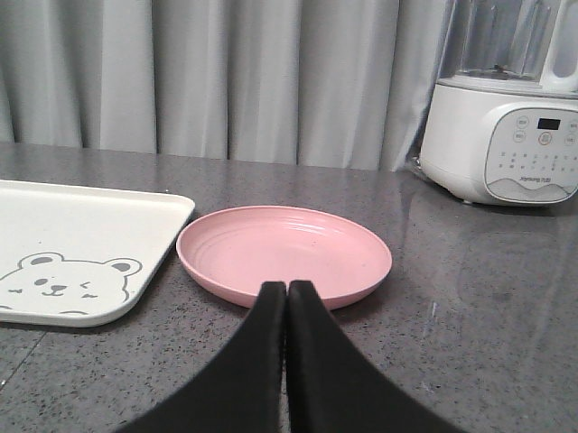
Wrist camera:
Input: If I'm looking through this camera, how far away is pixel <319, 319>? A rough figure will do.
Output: 9 cm
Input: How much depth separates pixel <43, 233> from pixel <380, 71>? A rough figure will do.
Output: 33 cm
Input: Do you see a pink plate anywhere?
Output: yes
